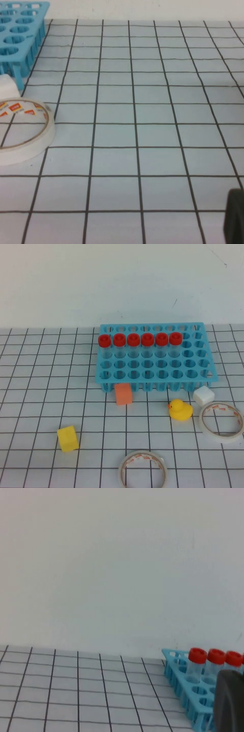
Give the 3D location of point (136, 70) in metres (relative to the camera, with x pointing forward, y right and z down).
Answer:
(0.418, 0.020, -0.071)

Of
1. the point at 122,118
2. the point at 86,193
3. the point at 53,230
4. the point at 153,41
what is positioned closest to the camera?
the point at 53,230

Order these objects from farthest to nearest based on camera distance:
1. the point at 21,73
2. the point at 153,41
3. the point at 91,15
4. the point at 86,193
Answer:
the point at 91,15
the point at 153,41
the point at 21,73
the point at 86,193

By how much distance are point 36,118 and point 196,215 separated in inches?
7.50

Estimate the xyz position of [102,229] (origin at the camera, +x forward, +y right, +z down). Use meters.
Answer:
(0.238, -0.015, 0.083)

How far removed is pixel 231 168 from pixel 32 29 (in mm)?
289

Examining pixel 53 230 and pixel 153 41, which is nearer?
pixel 53 230

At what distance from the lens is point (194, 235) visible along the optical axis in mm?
237

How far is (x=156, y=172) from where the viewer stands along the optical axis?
0.928 ft

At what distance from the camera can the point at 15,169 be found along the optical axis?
0.279 m

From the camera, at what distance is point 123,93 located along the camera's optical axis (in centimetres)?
37.6

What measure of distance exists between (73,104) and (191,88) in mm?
150

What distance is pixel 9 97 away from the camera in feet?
1.107

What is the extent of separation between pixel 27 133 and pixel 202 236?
0.191 meters

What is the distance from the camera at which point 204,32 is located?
0.513 m

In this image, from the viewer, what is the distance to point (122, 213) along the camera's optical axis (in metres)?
0.249

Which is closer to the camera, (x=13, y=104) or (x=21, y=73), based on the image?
(x=13, y=104)

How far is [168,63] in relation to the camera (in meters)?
0.433

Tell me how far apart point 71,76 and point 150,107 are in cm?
11.6

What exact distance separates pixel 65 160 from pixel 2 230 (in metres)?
0.081

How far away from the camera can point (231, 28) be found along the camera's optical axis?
52.9cm

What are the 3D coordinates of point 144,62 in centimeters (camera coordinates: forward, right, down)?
(43.4, 3.1, -8.4)

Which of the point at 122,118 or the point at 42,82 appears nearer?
the point at 122,118
